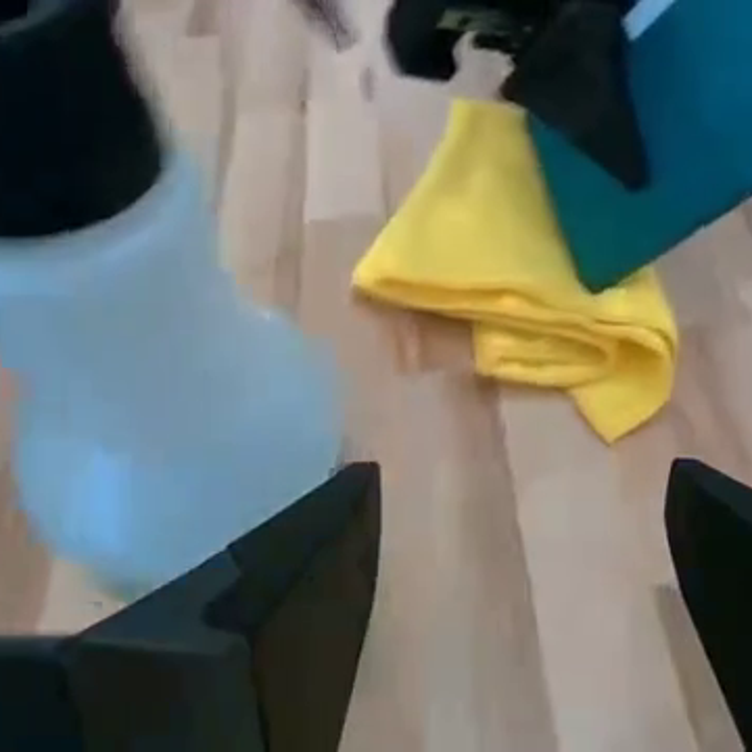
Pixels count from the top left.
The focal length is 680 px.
[request] So is the yellow cloth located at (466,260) closer to the fingertips, or the bottle?
[reply] It would be the bottle.
